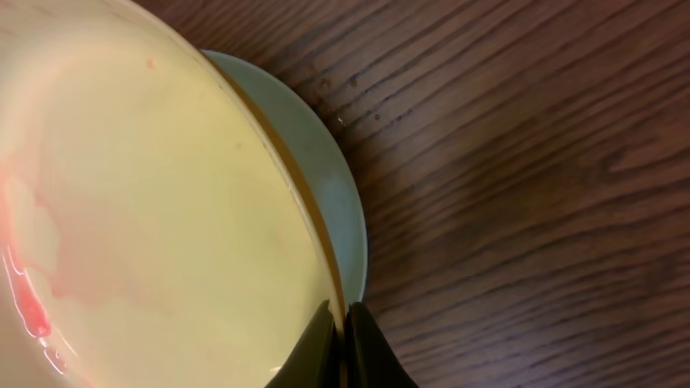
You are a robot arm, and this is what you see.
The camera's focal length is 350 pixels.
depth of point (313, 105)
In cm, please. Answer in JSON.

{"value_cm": 17.4}

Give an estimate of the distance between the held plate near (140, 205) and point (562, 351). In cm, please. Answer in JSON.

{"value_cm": 18.7}

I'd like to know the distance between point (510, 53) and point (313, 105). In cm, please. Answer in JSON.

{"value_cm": 9.2}

